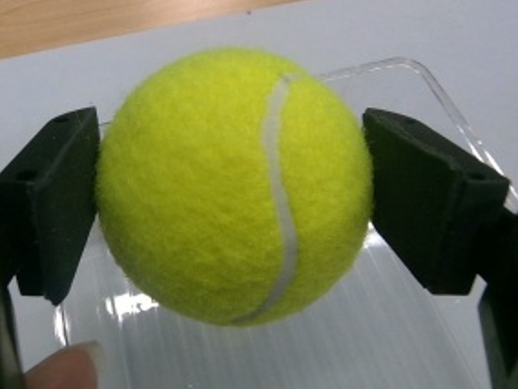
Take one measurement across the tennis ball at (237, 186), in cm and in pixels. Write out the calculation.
Real size ~ 6.7 cm
Opposite edges: (97, 186), (371, 186)
Size in the image = 371 - 97 = 274 px
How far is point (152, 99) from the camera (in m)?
0.092
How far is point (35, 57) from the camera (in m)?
0.273
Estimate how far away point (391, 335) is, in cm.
18.4
